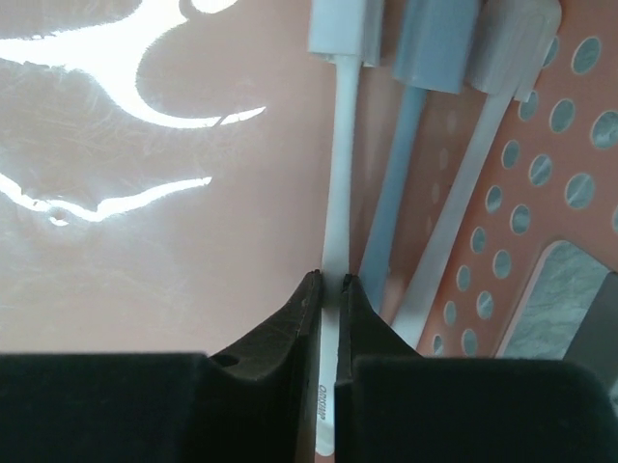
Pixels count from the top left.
The point at <417, 252> appears at a camera distance of 6.0 in.
The distance between the lens and the point at <394, 136> is 5.3 in.
The camera depth at the point at <428, 64> is 4.3 in.
With the point at <349, 68> set to zero depth, the point at <16, 279> sits at 1.5 in.
A straight line from the point at <417, 252> to the point at <143, 129> would be 4.0 in long.
Measured from the camera, the farther of the point at <143, 129> and the point at <395, 382> is the point at <143, 129>.
